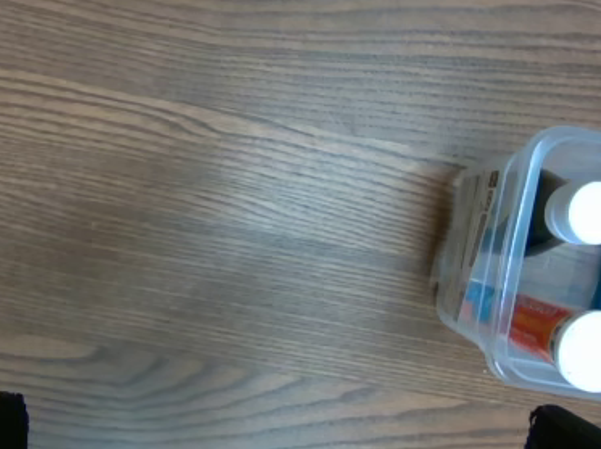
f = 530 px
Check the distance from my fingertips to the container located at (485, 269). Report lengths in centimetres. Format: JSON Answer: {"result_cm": 21.1}
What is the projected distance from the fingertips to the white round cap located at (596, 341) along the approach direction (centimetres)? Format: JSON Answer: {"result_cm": 10.5}
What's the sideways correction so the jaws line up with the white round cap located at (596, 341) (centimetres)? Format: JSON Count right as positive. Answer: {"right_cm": 13.5}
